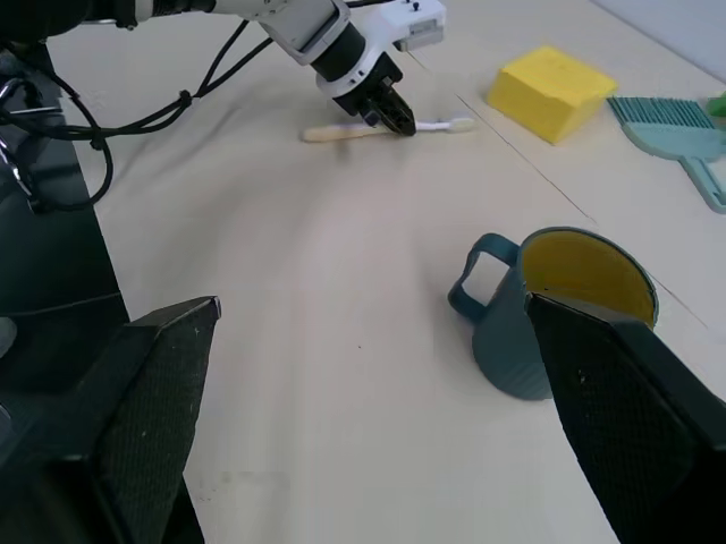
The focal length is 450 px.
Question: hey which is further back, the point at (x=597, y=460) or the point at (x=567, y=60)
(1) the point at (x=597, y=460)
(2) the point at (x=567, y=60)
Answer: (2) the point at (x=567, y=60)

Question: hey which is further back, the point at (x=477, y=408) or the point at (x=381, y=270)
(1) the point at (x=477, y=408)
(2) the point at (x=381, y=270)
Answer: (2) the point at (x=381, y=270)

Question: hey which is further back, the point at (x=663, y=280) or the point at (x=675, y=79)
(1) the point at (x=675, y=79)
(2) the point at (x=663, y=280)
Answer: (1) the point at (x=675, y=79)

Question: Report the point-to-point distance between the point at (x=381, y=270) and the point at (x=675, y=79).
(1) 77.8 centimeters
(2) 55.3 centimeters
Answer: (2) 55.3 centimeters

